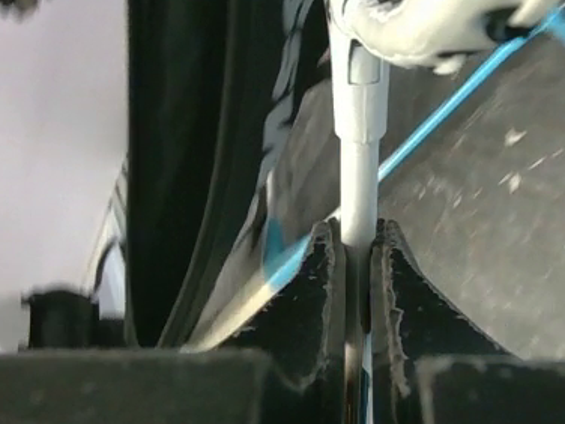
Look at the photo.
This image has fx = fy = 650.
the point at <95, 214> or the point at <540, 230> nearer to camera
Answer:
point at <540, 230>
Looking at this photo, what's the depth of the point at <534, 74>? Measure in inches. Leave out the unit.
Answer:
12.9
So how far is the point at <534, 74> from the point at <199, 95>? Measure in inches. Leave out the unit.
Answer:
6.9
If I'm looking through this camera, how far away is the point at <463, 48>? Measure in inches. Leave out the unit.
Answer:
3.1
Please compute the straight-line distance between the point at <552, 214> and the point at <540, 230>. Measure in inches. Leave out the unit.
Answer:
0.4
The point at <552, 214> — depth? Measure in inches. Leave out the unit.
Answer:
12.2
Taking depth into account, what's the distance between the point at <556, 232> and the point at <95, 214>? Measure in inches. Leave out the unit.
Answer:
30.3
Can you tell how far the point at <556, 232> is from the camera? Measure in inches. Leave out the unit.
Answer:
12.1
